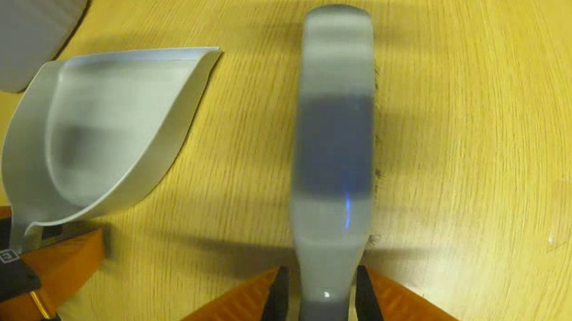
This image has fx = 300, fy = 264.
When point column 494, row 136 and point column 244, row 1 are compared by distance to the camera, the closer is point column 494, row 136.
Point column 569, row 136 and point column 436, row 74 are 12 centimetres apart.
Relative to the camera, point column 436, row 74 sits at a depth of 15 centimetres.
Point column 146, row 267 is at a depth of 18 centimetres.
The distance between the lens and point column 569, row 136 is 13 centimetres.
